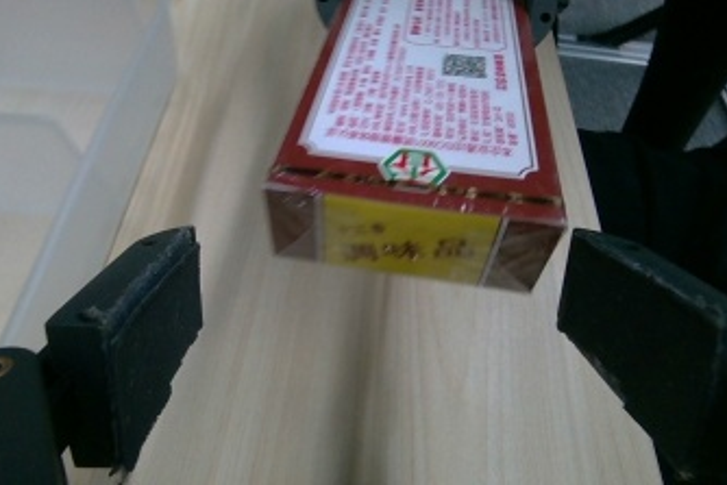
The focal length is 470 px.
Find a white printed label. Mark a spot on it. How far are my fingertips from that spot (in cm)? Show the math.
Where the fingertips would meet: pixel (380, 255), depth ~ 11.4 cm
White printed label: pixel (425, 81), depth ~ 12.2 cm
Forward = object depth - fingertip depth = 12.2 - 11.4 = 0.8 cm
Right of the fingertips ~ 1.3 cm
Down from the fingertips ~ -4.4 cm
Total distance = sqrt(forward**2 + right**2 + down**2) = sqrt(0.8**2 + 1.3**2 + (-4.4)**2) = 4.7 cm
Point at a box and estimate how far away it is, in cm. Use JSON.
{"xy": [414, 183], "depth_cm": 9.8}
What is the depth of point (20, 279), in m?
0.187
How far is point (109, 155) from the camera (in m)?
0.175
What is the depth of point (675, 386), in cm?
6.9
